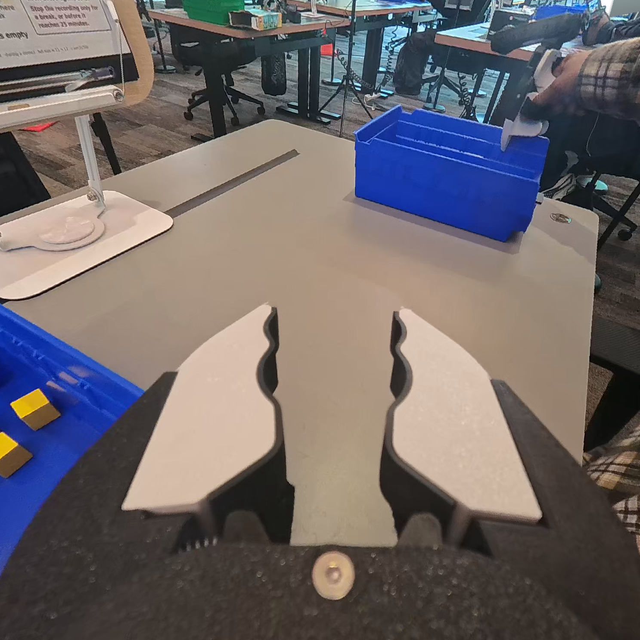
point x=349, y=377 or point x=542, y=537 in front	point x=542, y=537
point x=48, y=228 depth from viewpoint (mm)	489
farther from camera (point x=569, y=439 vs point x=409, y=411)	point x=569, y=439
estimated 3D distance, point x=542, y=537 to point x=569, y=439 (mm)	322
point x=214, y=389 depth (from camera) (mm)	87
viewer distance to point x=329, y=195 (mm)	621
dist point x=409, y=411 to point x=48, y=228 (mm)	575
